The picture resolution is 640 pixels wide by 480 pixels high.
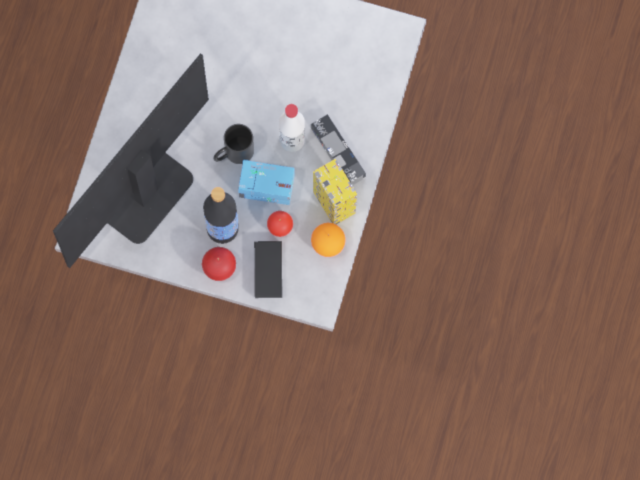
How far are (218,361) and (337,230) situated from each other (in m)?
1.044

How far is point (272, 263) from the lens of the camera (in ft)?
17.854

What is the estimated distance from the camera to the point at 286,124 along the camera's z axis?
17.656 feet

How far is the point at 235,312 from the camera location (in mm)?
6386

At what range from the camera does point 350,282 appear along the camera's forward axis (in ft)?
21.027

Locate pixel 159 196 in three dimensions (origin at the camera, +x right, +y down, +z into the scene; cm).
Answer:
(-38.0, -10.3, 550.0)

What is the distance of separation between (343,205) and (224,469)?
1189mm

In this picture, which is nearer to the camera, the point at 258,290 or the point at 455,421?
the point at 258,290

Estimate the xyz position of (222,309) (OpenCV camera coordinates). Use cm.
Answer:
(-26.8, 19.1, 638.8)

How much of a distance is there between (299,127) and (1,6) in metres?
1.540

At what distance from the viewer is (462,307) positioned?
20.974 feet

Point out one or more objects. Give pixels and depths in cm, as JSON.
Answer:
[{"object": "monitor", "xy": [138, 174], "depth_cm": 525.3}, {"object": "bottle", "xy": [291, 129], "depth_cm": 539.1}]

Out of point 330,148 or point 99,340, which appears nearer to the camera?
point 330,148

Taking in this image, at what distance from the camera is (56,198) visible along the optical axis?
6.466m

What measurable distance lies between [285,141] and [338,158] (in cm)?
13.4

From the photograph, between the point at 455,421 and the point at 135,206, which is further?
the point at 455,421

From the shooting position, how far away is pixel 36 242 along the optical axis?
6433mm

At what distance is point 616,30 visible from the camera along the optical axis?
660.2cm
